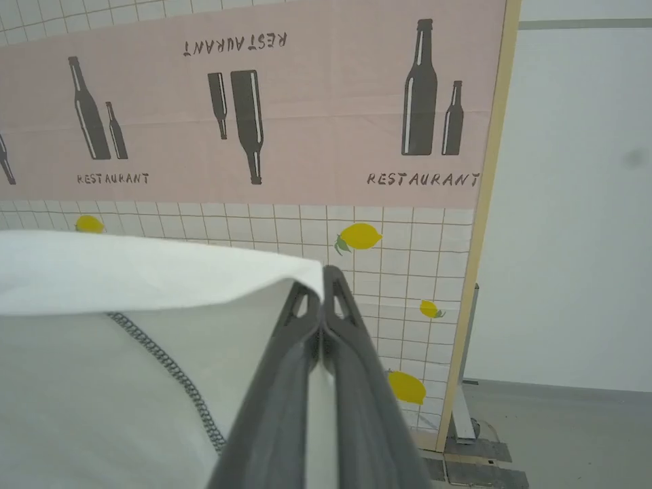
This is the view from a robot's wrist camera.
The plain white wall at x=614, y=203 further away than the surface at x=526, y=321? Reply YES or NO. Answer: NO
